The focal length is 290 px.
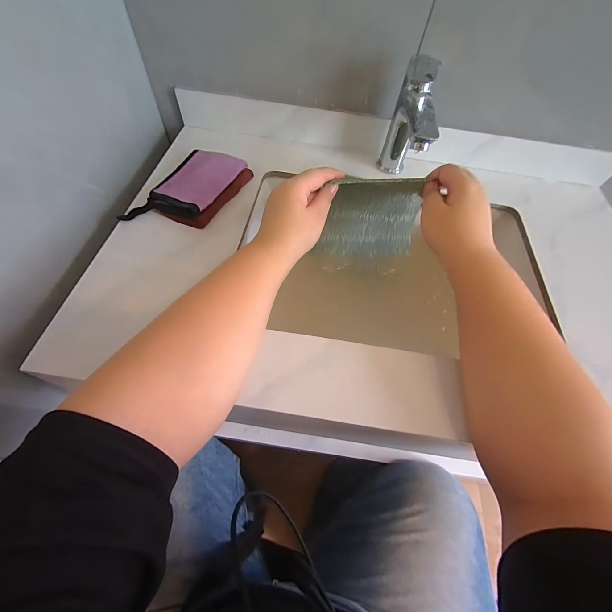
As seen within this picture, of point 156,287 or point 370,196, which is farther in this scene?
point 370,196

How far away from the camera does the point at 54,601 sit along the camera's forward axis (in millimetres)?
153

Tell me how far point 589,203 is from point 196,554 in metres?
0.888

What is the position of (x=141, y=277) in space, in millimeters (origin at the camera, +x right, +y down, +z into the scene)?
(-217, -37, 375)

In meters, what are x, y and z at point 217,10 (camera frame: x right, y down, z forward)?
(-0.133, -0.446, 0.430)

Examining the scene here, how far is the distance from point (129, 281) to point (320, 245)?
0.946 ft

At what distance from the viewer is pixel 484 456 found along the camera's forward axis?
27.8cm

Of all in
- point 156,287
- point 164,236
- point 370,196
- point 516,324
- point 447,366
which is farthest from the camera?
point 370,196

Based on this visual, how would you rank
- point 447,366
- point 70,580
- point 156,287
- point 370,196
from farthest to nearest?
1. point 370,196
2. point 156,287
3. point 447,366
4. point 70,580

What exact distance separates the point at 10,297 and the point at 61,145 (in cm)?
19.7

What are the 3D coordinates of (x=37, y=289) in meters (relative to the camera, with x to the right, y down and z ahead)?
(-0.338, -0.021, 0.358)

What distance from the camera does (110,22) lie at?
399 mm

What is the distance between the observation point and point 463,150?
1.780ft

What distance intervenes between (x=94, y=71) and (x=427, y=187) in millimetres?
470

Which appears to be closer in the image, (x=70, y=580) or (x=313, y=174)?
(x=70, y=580)

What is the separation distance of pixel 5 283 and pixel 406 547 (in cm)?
66.5

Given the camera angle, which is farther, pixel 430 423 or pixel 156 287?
pixel 156 287

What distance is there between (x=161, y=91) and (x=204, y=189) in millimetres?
253

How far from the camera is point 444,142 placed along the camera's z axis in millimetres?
547

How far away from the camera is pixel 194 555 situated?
1.479 feet

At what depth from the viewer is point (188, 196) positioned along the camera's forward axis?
411 mm

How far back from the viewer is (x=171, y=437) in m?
0.239

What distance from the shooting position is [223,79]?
19.37 inches
